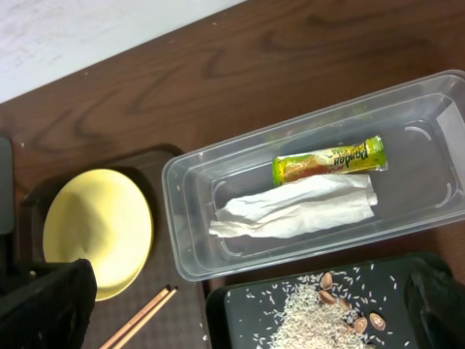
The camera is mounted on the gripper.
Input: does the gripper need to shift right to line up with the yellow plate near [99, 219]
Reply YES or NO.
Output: NO.
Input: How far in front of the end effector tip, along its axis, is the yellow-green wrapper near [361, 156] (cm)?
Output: 26.8 cm along the approach axis.
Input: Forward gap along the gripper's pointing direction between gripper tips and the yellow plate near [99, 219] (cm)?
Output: 32.8 cm ahead.
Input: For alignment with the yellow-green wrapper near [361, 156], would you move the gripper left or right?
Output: That's right.
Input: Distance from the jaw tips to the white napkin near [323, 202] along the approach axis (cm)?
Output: Close to 24.1 cm.
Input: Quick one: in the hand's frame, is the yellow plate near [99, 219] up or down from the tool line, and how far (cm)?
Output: The TCP, moving up or down in the gripper's own frame to center on the yellow plate near [99, 219], needs to go 18.9 cm down.
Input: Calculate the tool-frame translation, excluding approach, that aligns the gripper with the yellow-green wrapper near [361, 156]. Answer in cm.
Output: It's 13.2 cm to the right and 6.2 cm down in the gripper's frame.
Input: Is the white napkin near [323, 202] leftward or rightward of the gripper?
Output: Pretty sure it's right.
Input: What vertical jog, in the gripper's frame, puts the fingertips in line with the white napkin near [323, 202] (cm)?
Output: The TCP, moving up or down in the gripper's own frame to center on the white napkin near [323, 202], needs to go 10.7 cm down.
